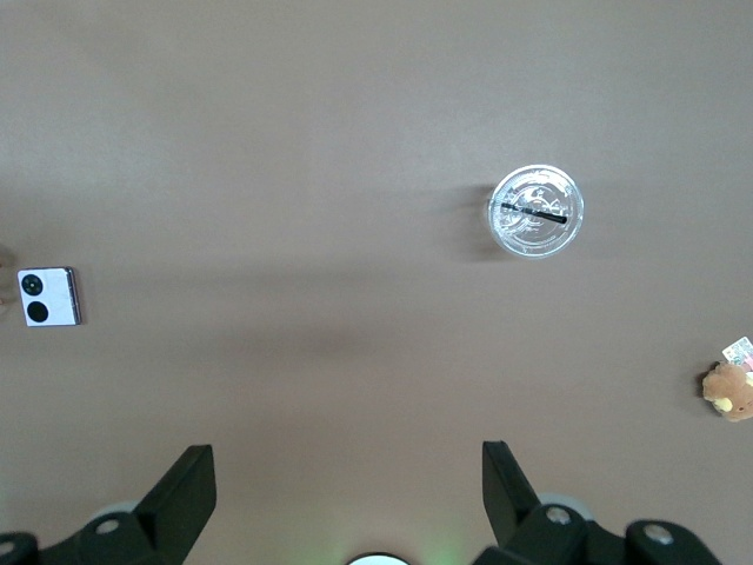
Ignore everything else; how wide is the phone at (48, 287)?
7.9 cm
